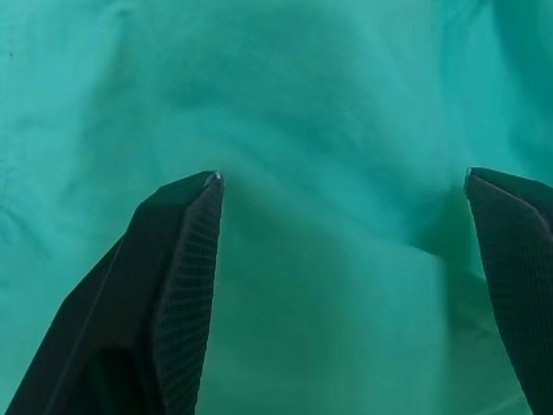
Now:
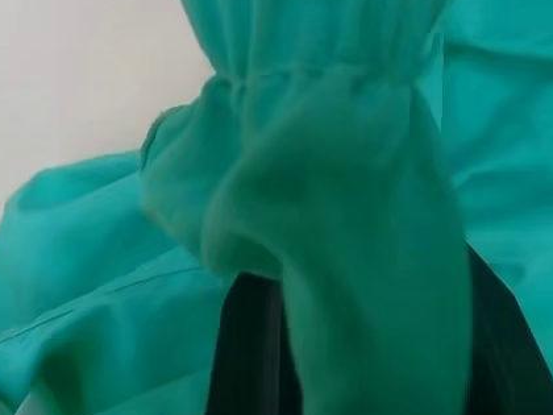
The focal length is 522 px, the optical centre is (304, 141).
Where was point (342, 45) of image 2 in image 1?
moved
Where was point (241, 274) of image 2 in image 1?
on the gripper
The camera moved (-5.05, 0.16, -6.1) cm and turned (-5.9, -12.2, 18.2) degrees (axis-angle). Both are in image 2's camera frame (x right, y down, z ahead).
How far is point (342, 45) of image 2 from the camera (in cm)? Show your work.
Same point in image 1: it moved, so can't triangulate
Estimated depth ≈ 6.9 cm
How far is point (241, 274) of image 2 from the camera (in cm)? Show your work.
Same point in image 1: it moves with the camera, so can't triangulate
Estimated depth ≈ 6.8 cm
